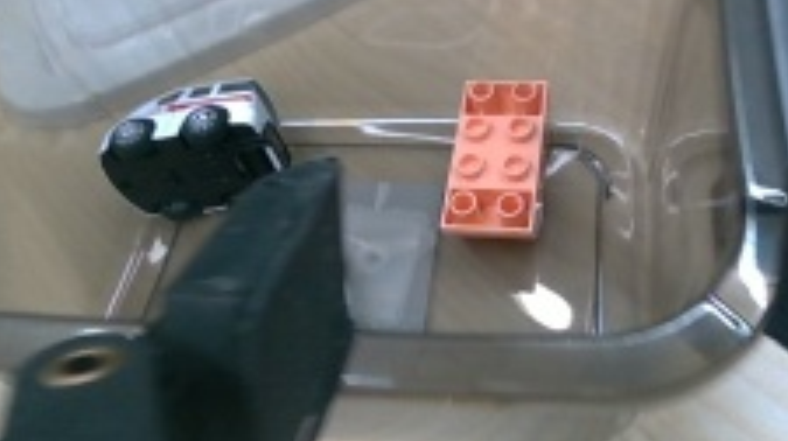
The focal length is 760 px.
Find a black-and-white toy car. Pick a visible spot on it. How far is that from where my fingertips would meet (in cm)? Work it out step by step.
Where the fingertips would meet: pixel (556, 205), depth ≈ 11.2 cm
Black-and-white toy car: pixel (194, 145), depth ≈ 26.8 cm
Forward = object depth - fingertip depth = 26.8 - 11.2 = 15.6 cm
Right of the fingertips ≈ -11.5 cm
Down from the fingertips ≈ -1.2 cm
Total distance = sqrt(forward^2 + right^2 + down^2) = sqrt(15.6^2 + (-11.5)^2 + (-1.2)^2) = 19.4 cm
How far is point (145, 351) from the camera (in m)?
0.064
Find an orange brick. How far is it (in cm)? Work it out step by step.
Pixel: (495, 176)
Edge pixels: (453, 156), (540, 161)
Apparent size = sqrt((540 - 453)^2 + (161 - 156)^2) = 87 px
Physical size ≈ 3.1 cm
Depth = focal length * physical size / apparent size = 760 * 3.1 / 87 = 27.1 cm
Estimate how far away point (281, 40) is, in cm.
35.4
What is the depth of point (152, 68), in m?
0.341
